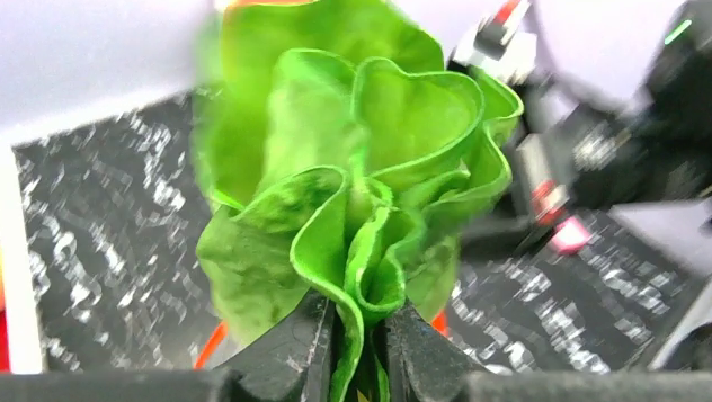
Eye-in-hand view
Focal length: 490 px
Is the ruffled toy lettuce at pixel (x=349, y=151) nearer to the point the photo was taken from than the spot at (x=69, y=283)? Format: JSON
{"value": true}
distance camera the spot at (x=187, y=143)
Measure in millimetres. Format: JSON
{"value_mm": 692}
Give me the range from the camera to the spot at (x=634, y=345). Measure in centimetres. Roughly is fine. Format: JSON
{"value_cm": 59}
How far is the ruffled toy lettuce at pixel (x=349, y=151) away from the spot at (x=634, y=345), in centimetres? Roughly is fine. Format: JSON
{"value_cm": 62}
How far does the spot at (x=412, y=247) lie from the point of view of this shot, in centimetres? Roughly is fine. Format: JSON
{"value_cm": 11}
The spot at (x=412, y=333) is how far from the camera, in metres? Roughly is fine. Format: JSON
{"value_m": 0.09}
